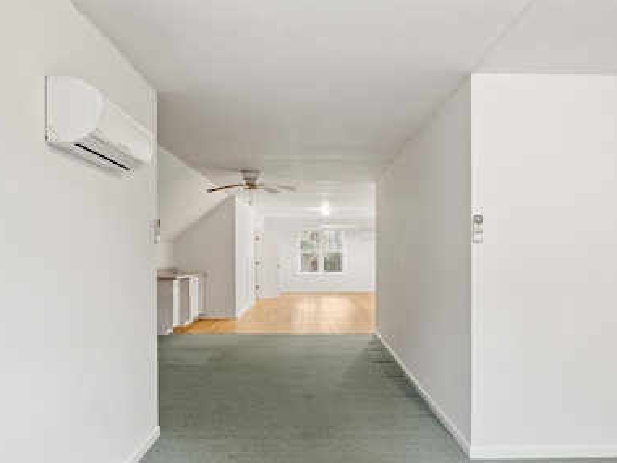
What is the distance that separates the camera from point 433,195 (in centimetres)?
362

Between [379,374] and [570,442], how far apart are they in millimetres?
2040

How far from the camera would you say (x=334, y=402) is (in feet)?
12.1

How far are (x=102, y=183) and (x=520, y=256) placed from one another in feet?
7.25

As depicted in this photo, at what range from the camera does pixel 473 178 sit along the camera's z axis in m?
2.74

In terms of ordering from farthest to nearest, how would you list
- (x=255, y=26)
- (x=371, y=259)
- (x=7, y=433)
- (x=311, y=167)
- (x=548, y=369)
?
(x=371, y=259) > (x=311, y=167) > (x=548, y=369) > (x=255, y=26) > (x=7, y=433)

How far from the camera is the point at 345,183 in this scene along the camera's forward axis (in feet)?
22.3

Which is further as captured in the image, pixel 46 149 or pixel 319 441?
pixel 319 441

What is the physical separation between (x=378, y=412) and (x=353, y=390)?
0.55m

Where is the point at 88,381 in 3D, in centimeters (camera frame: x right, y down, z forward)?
(-94, 64, 207)

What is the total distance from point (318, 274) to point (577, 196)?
1052cm

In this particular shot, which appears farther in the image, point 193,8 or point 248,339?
point 248,339

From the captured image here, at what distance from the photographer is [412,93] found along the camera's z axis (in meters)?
3.07

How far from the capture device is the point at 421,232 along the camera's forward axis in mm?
3965

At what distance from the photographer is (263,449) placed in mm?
2802

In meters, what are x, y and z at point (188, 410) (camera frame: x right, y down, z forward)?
(-0.88, 1.32, 3.53)

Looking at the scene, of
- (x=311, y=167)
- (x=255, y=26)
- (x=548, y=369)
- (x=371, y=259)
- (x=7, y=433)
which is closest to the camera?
(x=7, y=433)

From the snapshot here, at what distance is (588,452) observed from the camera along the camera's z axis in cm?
267

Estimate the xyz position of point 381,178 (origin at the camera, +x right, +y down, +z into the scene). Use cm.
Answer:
(91, -64, 611)

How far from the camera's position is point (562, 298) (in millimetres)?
2729

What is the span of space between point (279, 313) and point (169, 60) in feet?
22.6

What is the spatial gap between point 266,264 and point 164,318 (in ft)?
16.0

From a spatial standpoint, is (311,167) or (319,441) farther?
(311,167)
